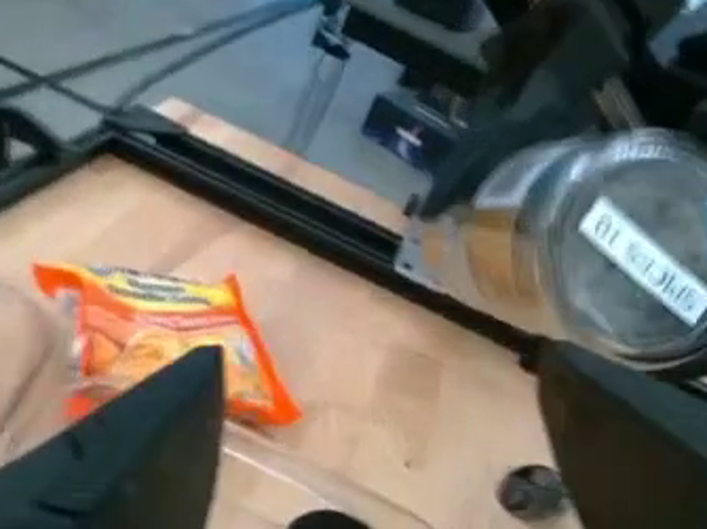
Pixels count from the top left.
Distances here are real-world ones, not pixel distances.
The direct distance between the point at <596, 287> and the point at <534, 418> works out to 39.7 centimeters.
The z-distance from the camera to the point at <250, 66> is 353.2 centimeters.
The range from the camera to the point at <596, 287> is 16.6 centimeters.
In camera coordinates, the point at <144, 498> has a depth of 7.1 centimeters.
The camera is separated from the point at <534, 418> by 53.8 centimeters.
